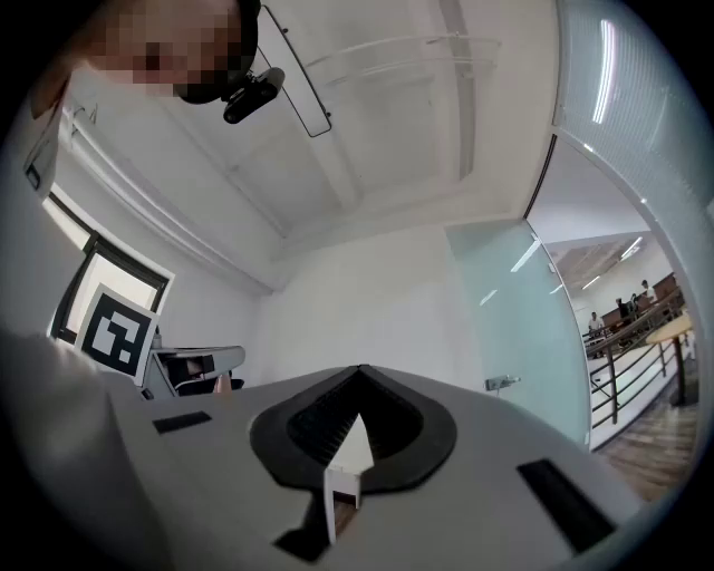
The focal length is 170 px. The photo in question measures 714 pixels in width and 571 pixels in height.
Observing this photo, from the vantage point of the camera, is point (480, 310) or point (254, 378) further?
point (254, 378)

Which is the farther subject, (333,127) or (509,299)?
(333,127)

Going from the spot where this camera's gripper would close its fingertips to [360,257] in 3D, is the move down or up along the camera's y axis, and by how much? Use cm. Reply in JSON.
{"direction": "up", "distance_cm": 33.4}

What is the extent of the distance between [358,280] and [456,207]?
61.90 inches

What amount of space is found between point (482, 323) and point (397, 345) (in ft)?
2.189

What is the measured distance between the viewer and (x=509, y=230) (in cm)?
122.1

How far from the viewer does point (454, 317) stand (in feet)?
3.893

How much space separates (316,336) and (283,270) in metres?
1.054

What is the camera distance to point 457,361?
1044 mm

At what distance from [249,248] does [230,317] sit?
0.926 meters

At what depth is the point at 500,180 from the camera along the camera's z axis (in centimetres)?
139.9

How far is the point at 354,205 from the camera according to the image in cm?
231.5

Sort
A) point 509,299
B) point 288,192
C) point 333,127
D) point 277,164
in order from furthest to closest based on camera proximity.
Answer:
point 288,192, point 277,164, point 333,127, point 509,299

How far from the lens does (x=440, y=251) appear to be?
1.466m

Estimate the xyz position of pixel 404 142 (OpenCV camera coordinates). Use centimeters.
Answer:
(56.6, -175.4, 168.6)

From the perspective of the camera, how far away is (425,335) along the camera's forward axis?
120.9cm

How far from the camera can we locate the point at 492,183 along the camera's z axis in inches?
62.18

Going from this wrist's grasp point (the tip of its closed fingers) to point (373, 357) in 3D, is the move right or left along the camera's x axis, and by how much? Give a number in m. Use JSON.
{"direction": "right", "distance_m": 0.122}

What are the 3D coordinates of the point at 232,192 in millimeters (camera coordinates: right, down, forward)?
(-1658, -1205, 1753)

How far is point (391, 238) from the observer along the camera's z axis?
172.5 centimetres

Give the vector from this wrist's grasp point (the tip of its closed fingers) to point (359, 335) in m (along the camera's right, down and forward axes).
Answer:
(0.017, 0.382, 1.283)

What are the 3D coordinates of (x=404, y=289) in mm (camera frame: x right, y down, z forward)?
(397, 49, 1429)

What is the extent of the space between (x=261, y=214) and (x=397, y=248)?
207.3 centimetres

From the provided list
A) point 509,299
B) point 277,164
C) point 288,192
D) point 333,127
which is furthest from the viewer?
point 288,192

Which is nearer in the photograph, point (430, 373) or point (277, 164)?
point (430, 373)

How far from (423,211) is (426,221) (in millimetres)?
179

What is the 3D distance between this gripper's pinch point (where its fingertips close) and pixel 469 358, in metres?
1.310
